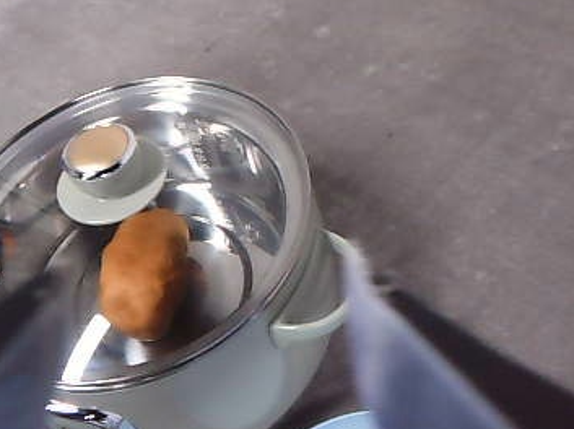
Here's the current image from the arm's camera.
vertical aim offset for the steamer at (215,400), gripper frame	down: 8.5 in
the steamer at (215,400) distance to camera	16.3 in
